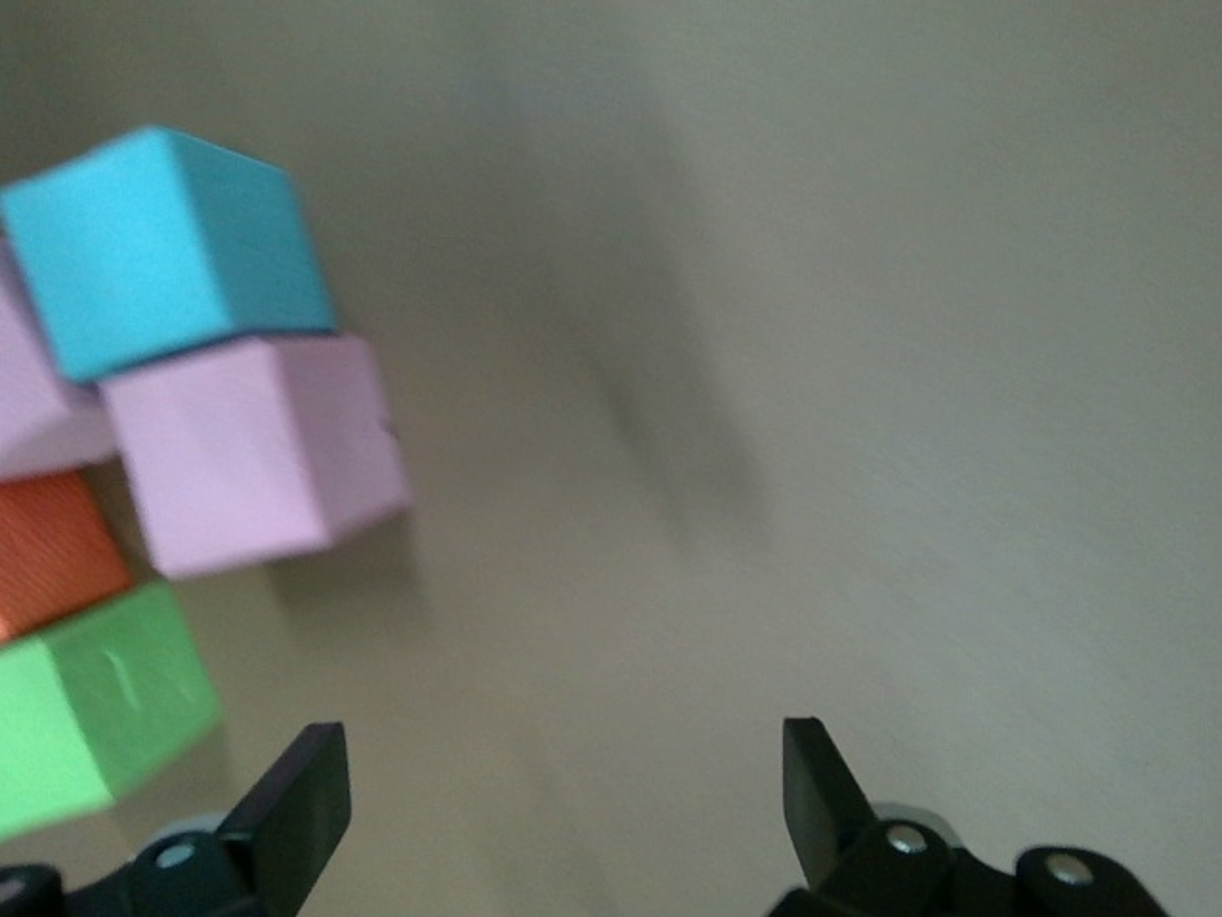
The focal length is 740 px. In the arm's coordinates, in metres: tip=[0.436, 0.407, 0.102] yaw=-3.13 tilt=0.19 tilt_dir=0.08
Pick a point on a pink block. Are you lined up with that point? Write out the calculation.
Pink block: pixel (256, 440)
Spot straight below the gripper: (638, 589)
Gap right in the image ≈ -0.101 m
Gap up in the image ≈ 0.060 m
Image right, in the arm's axes = (cos(yaw), sin(yaw)) = (cos(-3.13), sin(-3.13)) = (-1.000, -0.012)
Image up, in the arm's axes = (-sin(yaw), cos(yaw)) = (0.012, -1.000)
Move = gap right × image right + gap up × image up = -0.101 × (-1.000, -0.012) + 0.060 × (0.012, -1.000) = (0.102, -0.059) m
New position = tip + move = (0.436, 0.407) + (0.102, -0.059) = (0.538, 0.348) m
Distance to move = √(0.102² + (-0.059)²) = 0.118 m
Lined up (within 0.02 m)? 0.118 ≥ 0.02, so no
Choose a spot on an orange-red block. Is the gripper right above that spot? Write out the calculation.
Orange-red block: pixel (62, 562)
Spot straight below the gripper: (638, 589)
Gap right in the image ≈ -0.206 m
Gap up in the image ≈ 0.012 m
Image right, in the arm's axes = (cos(yaw), sin(yaw)) = (cos(-3.13), sin(-3.13)) = (-1.000, -0.012)
Image up, in the arm's axes = (-sin(yaw), cos(yaw)) = (0.012, -1.000)
Move = gap right × image right + gap up × image up = -0.206 × (-1.000, -0.012) + 0.012 × (0.012, -1.000) = (0.206, -0.010) m
New position = tip + move = (0.436, 0.407) + (0.206, -0.010) = (0.642, 0.397) m
Distance to move = √(0.206² + (-0.010)²) = 0.206 m
Lined up (within 0.02 m)? 0.206 ≥ 0.02, so no
